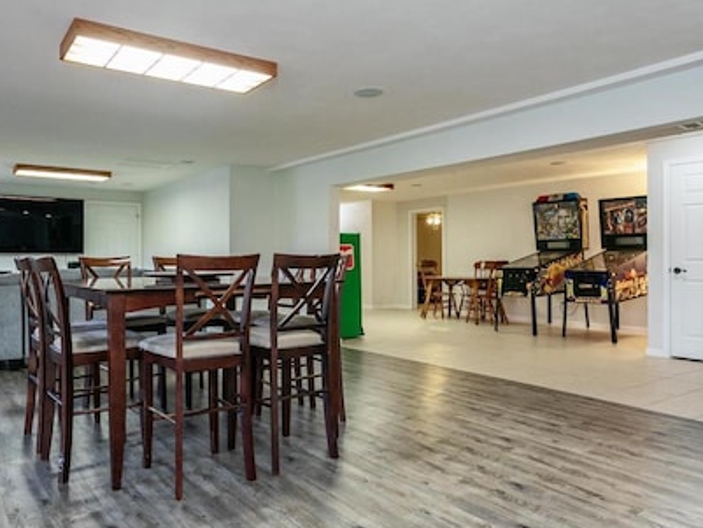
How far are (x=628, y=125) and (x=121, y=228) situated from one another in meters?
8.24

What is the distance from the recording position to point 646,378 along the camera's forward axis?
211 inches

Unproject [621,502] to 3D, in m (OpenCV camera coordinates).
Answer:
(1.14, 1.02, 2.66)

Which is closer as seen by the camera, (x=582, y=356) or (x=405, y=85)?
(x=405, y=85)

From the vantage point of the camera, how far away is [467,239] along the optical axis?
10.8 meters

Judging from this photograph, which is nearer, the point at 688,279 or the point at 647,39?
the point at 647,39

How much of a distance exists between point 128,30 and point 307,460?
8.06ft

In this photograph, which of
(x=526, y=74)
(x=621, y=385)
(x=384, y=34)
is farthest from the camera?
(x=621, y=385)

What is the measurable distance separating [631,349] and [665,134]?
3165mm

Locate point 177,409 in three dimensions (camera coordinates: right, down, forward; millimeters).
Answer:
(-780, 651, 2460)

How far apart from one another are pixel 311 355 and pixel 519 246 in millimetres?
7482

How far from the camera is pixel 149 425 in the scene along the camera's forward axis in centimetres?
275

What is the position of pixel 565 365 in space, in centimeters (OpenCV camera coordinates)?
(203, 98, 588)

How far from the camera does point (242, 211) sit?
7.26 m

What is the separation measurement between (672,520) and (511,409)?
5.31 feet

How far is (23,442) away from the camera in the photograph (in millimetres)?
3024

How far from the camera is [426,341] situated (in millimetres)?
7334

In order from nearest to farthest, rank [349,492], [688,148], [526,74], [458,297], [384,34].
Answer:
[349,492]
[384,34]
[526,74]
[688,148]
[458,297]

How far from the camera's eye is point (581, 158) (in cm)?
748

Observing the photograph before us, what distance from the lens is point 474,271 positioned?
10381mm

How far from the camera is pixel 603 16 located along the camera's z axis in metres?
3.06

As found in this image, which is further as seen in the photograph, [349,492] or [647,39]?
[647,39]

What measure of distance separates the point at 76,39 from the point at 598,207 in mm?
7875
